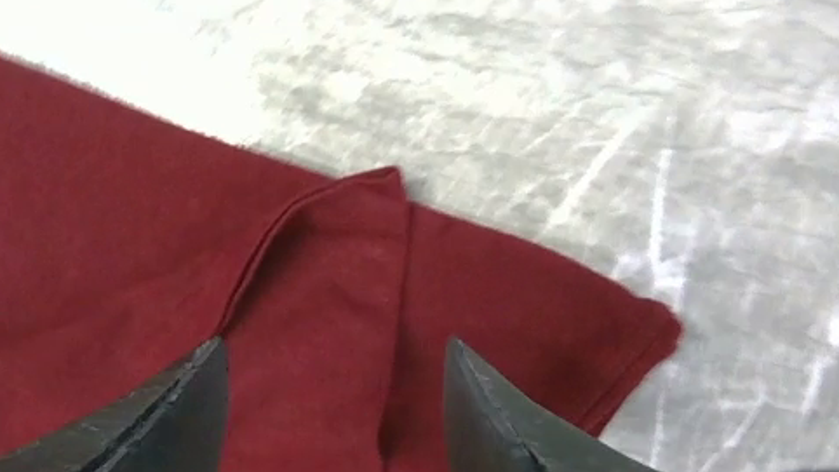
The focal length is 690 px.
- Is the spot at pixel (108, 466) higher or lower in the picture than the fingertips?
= lower
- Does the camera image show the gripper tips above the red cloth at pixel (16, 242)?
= no
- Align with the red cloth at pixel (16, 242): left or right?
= left
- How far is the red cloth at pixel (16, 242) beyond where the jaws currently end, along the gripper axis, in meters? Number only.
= 0.070
